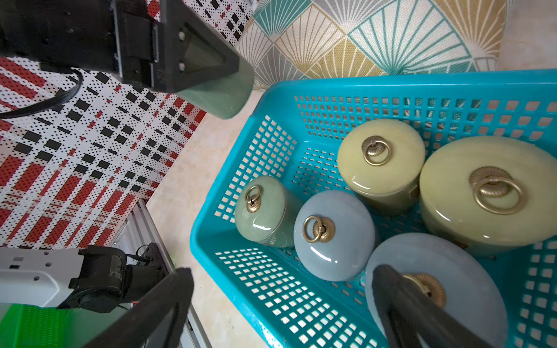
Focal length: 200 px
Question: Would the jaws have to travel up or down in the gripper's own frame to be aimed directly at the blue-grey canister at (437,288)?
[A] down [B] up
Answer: A

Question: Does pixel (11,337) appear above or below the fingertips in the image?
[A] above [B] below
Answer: B

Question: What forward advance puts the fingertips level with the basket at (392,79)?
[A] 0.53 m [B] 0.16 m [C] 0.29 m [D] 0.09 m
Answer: B

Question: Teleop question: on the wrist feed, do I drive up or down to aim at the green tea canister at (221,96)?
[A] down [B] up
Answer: B

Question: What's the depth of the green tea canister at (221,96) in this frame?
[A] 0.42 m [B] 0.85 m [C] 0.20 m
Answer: C

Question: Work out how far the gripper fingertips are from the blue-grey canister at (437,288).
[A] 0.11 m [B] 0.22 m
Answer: A

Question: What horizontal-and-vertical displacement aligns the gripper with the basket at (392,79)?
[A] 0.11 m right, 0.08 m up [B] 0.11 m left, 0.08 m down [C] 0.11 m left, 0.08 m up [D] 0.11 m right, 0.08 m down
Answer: A

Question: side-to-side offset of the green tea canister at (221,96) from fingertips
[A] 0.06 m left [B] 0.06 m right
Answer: A

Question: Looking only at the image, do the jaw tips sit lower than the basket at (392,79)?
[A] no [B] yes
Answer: B

